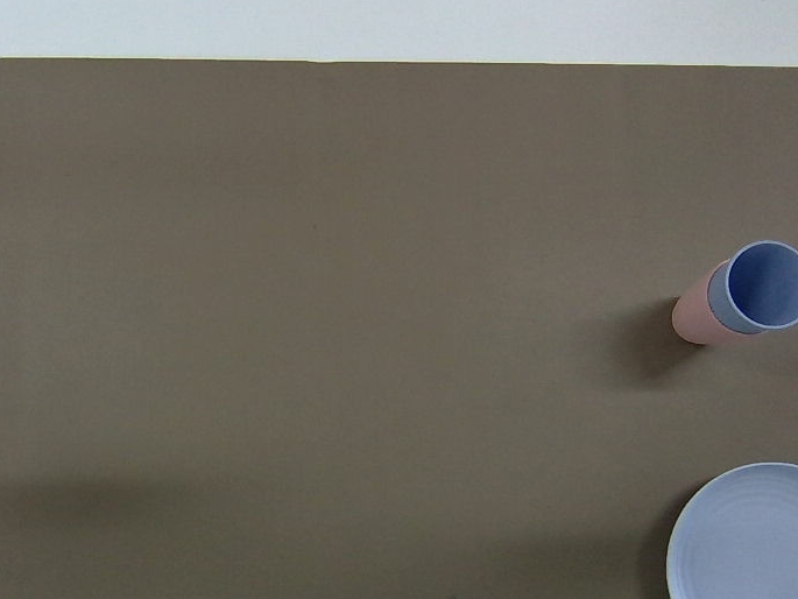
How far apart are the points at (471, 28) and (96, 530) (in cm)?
70.1
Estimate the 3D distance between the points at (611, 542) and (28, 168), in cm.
75.2
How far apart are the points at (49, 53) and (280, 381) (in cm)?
45.7
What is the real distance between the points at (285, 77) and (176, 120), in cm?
13.3
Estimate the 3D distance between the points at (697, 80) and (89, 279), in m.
0.714
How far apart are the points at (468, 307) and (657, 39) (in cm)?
38.3
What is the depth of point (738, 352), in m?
0.855
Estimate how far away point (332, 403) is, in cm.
85.4
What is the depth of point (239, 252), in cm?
87.9
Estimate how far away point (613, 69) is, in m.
0.902
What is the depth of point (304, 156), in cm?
88.9
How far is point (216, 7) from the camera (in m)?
0.915
